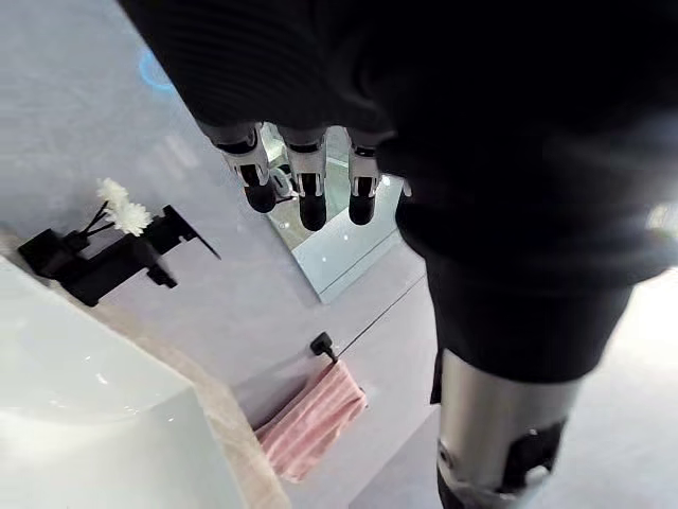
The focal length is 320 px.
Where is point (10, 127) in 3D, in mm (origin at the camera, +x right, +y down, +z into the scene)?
(-377, -154, 351)

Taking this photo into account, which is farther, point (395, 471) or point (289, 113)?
point (395, 471)

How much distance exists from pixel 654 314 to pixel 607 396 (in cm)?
34.0

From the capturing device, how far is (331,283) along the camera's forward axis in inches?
31.54

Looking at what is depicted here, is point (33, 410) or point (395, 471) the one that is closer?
point (33, 410)

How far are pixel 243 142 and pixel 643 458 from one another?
1343 millimetres

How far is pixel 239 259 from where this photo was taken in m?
0.609

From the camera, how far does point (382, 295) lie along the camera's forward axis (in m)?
0.953

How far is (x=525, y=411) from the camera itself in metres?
0.077

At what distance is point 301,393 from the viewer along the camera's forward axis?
82.1 cm

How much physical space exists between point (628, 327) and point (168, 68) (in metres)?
1.474

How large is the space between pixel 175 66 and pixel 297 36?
3.7cm

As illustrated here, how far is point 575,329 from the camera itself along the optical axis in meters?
0.061

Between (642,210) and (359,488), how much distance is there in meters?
1.618

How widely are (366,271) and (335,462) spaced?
0.710 metres

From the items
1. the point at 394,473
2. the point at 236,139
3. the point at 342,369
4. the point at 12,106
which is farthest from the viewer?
the point at 394,473

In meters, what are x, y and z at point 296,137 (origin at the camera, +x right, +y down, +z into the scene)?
(-0.022, -0.053, 0.133)

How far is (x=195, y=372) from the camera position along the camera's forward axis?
1.902ft

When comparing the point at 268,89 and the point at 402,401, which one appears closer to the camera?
the point at 268,89

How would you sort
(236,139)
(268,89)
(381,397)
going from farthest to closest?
(381,397) → (236,139) → (268,89)

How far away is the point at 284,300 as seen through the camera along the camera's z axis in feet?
2.372

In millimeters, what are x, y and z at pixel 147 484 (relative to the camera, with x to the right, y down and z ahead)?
(-233, 253, 373)

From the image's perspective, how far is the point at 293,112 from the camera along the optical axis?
0.086 m
